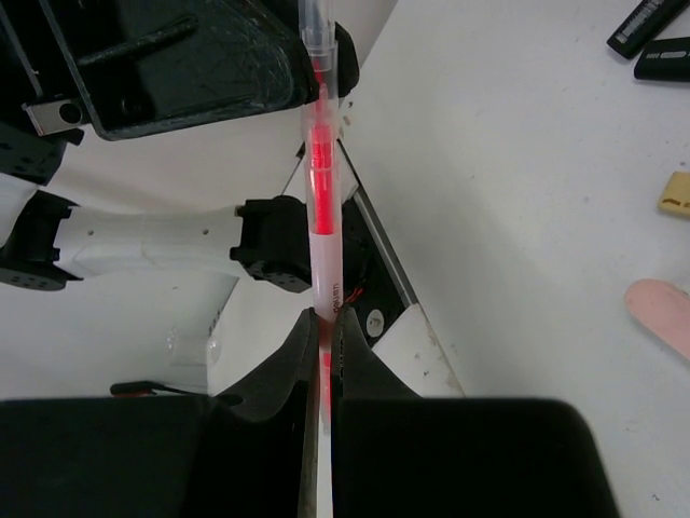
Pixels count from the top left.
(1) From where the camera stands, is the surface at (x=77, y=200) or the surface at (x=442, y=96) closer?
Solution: The surface at (x=442, y=96)
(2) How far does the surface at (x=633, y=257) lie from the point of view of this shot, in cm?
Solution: 25.4 centimeters
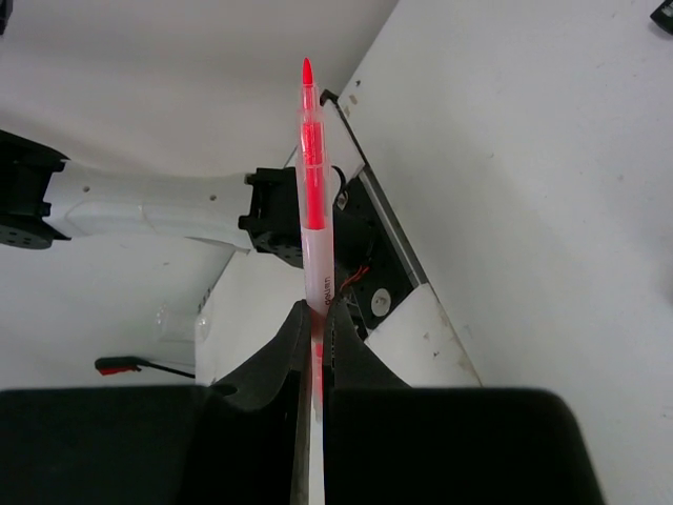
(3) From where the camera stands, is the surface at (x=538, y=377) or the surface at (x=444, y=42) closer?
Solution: The surface at (x=538, y=377)
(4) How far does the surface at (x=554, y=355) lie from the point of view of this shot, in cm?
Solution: 27.9 centimeters
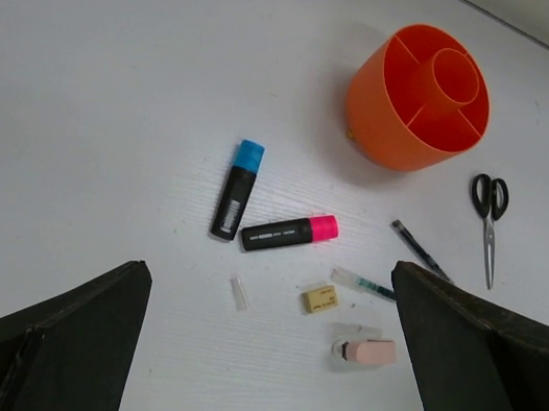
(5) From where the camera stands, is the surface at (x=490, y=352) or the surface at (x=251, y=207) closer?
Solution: The surface at (x=490, y=352)
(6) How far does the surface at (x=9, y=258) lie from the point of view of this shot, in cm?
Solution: 33.7 centimeters
